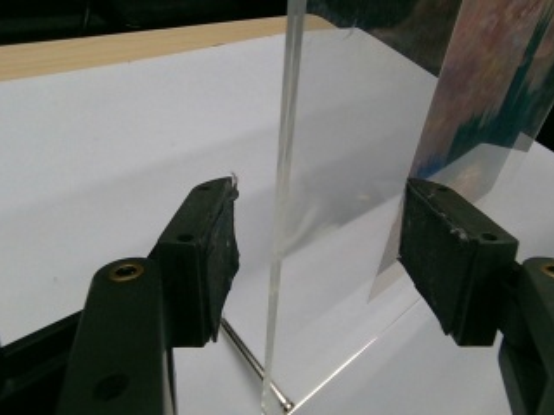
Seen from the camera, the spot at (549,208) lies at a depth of 0.399m.
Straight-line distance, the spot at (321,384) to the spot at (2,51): 0.473m.
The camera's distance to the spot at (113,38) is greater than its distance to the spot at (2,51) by 0.064m.
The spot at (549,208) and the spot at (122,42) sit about 0.548m from each other.
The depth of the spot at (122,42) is 0.485m.
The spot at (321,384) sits 0.228m from the camera.
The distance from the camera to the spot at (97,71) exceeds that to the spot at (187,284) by 0.318m.
